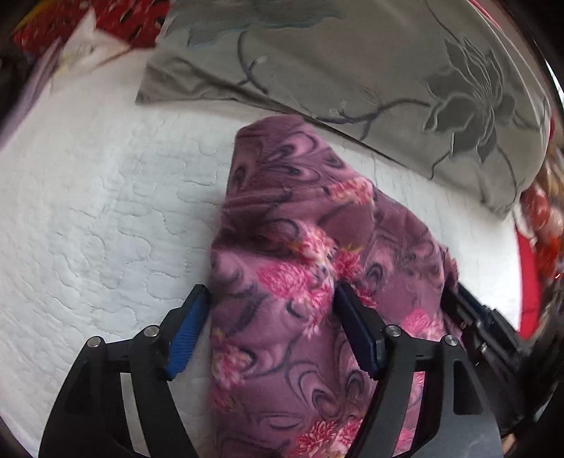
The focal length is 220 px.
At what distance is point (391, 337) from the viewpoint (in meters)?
0.066

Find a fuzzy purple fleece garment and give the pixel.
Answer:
(303, 281)

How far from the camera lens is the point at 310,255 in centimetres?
8.9

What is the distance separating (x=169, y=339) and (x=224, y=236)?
0.053 metres

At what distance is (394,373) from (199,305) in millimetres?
85

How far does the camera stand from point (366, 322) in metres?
0.077

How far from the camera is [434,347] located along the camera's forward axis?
63 millimetres

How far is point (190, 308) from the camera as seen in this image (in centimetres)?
8.5

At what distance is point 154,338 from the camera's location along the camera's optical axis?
65 millimetres

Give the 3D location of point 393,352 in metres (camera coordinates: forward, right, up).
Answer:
(0.059, 0.040, -0.042)

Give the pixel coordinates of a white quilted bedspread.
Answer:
(105,211)

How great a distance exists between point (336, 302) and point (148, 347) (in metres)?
0.084

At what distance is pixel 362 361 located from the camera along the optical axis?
0.068 meters

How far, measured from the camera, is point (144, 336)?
0.214 ft

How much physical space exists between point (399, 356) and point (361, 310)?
2.9cm

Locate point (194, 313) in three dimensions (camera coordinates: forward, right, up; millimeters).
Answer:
(87, -37, -36)
